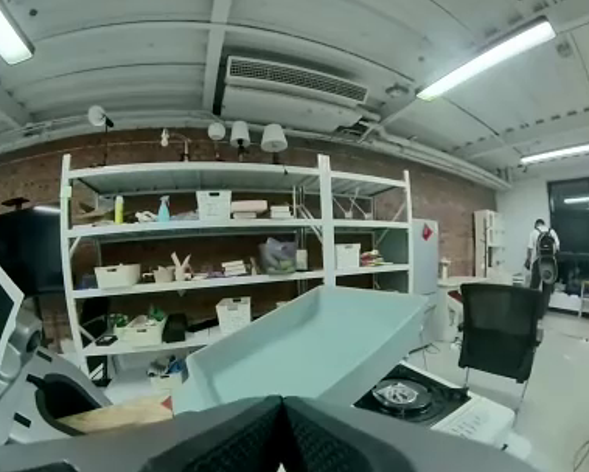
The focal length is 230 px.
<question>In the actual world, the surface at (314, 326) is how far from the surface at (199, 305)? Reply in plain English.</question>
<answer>Best guess: 2.18 m.</answer>
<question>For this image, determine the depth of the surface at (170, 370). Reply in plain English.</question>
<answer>Around 1.46 m.</answer>
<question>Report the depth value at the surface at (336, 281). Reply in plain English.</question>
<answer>About 2.78 m from the camera.</answer>
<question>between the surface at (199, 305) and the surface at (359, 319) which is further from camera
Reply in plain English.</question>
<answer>The surface at (199, 305), by depth.</answer>
